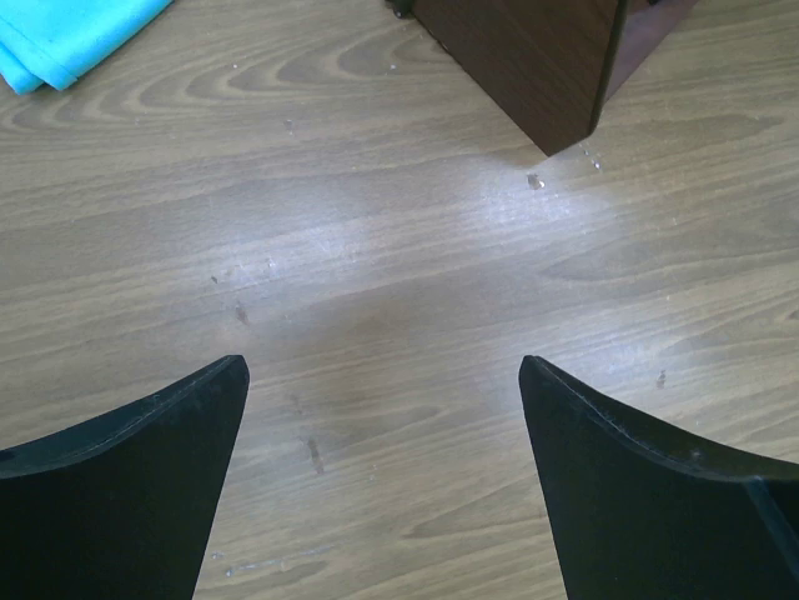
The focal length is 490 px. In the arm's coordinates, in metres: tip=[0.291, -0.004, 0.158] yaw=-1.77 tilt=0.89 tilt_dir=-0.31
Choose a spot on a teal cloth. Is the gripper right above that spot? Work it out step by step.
Teal cloth: pixel (54, 40)
Going straight down, the gripper lands at: (362, 339)
Error right in the image ≈ -0.158 m
Error up in the image ≈ 0.156 m
Image right, in the arm's axes = (cos(yaw), sin(yaw)) = (cos(-1.77), sin(-1.77)) = (-0.198, -0.980)
Image up, in the arm's axes = (-sin(yaw), cos(yaw)) = (0.980, -0.198)
Move = error right × image right + error up × image up = -0.158 × (-0.198, -0.980) + 0.156 × (0.980, -0.198) = (0.184, 0.124) m
Target = tip + move = (0.291, -0.004) + (0.184, 0.124) = (0.475, 0.120) m
Distance to move = √(0.184² + 0.124²) = 0.222 m
Lined up (within 0.02 m)? 0.222 ≥ 0.02, so no
